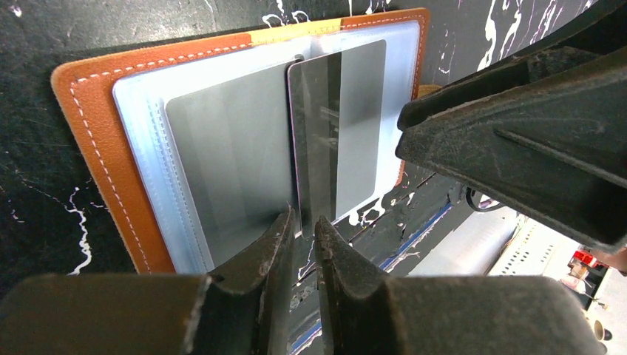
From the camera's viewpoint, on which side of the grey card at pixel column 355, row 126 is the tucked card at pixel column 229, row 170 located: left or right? left
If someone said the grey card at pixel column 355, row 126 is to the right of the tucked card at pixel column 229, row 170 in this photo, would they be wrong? no
